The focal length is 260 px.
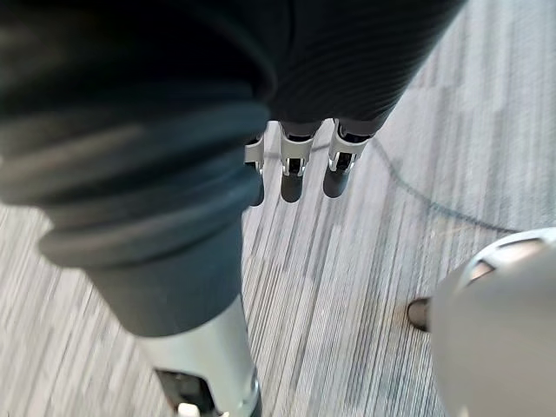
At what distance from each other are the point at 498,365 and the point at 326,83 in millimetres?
161

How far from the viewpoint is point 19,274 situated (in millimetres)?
1120

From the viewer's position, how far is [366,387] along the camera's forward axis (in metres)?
0.533

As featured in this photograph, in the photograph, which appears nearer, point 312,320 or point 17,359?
point 312,320

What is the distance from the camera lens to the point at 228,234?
6.5 cm

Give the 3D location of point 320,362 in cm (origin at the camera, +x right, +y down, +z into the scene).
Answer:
(10.6, 30.8, 57.4)

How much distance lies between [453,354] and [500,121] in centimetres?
57.4

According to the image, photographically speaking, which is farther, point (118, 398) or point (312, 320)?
point (118, 398)

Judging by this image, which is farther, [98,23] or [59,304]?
[59,304]

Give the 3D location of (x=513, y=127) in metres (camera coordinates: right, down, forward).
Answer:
(0.473, -0.183, 0.510)

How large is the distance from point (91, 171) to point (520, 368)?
0.616ft

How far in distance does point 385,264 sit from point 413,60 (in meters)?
0.543

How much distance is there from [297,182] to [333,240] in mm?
455

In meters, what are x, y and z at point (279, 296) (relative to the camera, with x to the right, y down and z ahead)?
(0.019, 0.183, 0.635)

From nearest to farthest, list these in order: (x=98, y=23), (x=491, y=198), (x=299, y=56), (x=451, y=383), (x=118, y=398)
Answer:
(x=98, y=23) → (x=299, y=56) → (x=451, y=383) → (x=491, y=198) → (x=118, y=398)

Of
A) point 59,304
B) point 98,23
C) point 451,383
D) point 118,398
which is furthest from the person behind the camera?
point 59,304

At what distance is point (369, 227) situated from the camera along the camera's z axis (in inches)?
22.91

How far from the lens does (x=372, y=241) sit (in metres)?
0.575

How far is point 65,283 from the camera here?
3.196ft

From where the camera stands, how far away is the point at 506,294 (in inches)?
3.95

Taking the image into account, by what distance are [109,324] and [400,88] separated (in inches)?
39.65

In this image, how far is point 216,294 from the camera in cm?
6.5

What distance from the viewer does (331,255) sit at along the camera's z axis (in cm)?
60.4
